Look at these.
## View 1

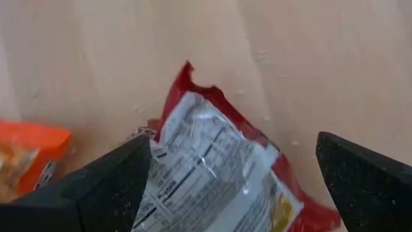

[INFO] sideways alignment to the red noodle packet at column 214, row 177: 1 cm left.
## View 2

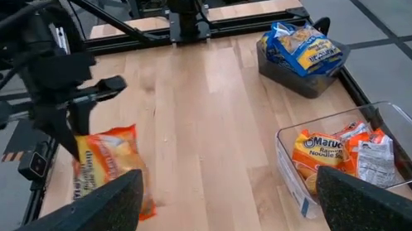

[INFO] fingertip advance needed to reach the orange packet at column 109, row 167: 22 cm.
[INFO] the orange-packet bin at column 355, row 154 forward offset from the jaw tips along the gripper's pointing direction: 28 cm.
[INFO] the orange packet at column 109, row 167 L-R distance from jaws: 14 cm left.
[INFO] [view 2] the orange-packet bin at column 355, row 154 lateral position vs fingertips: 22 cm right.
